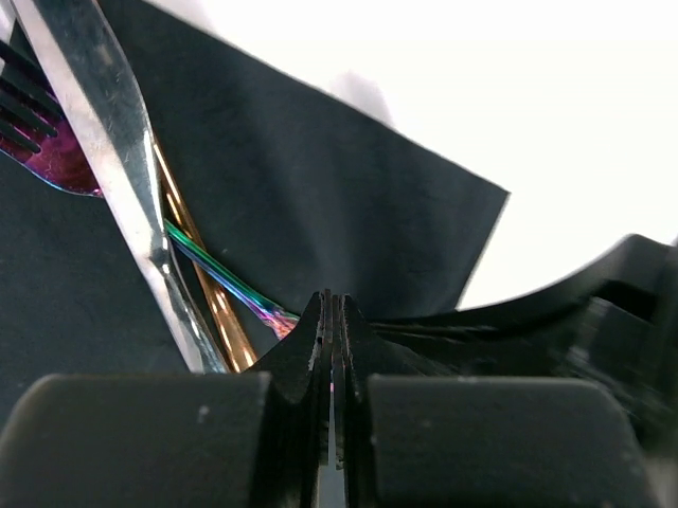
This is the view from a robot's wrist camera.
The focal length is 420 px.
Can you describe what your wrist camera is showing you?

I see several pieces of metal cutlery crossing each other on a dark surface, including a silver knife, an iridescent fork and a copper-coloured piece. The area at the upper right is bright white. My black gripper fingers are at the bottom of the view, with their tips close to the cutlery.

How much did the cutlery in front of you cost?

I can't tell from the photo.

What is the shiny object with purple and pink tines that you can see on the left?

A fork.

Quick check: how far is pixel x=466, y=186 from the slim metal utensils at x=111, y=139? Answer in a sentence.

It comes to 0.144 metres.

